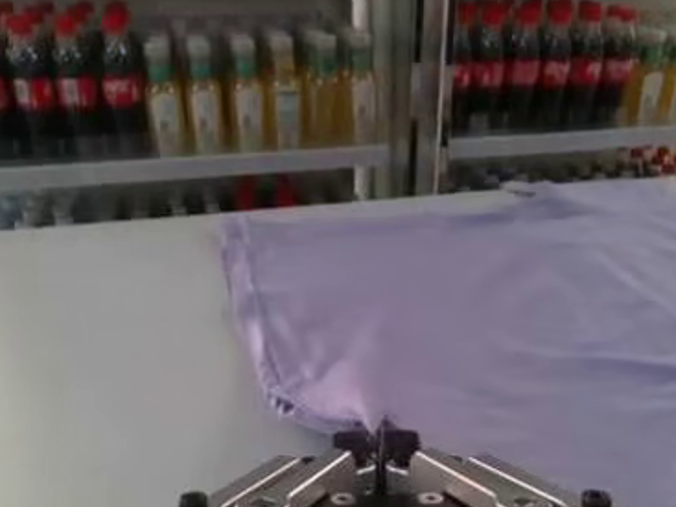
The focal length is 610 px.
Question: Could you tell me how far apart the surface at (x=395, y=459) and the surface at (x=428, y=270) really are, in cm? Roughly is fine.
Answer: 29 cm

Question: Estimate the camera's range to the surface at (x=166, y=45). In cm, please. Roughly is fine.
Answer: 106 cm

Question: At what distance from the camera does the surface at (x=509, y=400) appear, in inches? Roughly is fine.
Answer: 14 in

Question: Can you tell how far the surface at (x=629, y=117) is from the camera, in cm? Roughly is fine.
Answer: 131 cm

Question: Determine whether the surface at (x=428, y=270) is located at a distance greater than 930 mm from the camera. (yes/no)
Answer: No

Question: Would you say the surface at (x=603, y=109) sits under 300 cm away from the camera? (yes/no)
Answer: Yes

